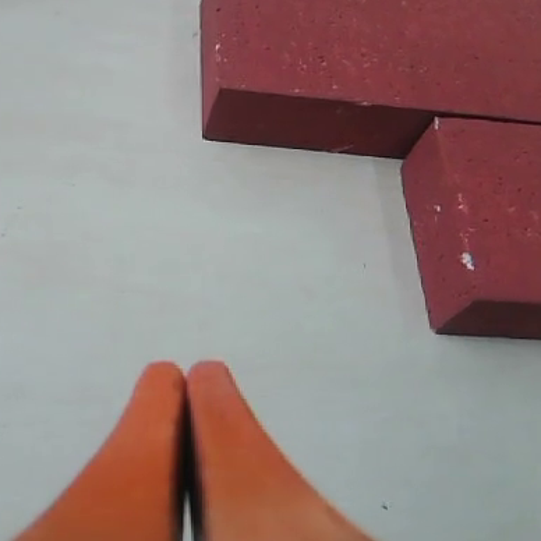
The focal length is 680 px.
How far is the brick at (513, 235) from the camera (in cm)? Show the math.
Physical size ~ 12.4 cm
Endpoints: (513, 124), (513, 336)
Size in pixels = 336 - 124 = 212 px
Distance = focal length * physical size / size in pixels = 680 * 12.4 / 212 = 39.8 cm
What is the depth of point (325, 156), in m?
0.44
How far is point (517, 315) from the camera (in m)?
0.37
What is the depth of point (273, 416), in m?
0.35
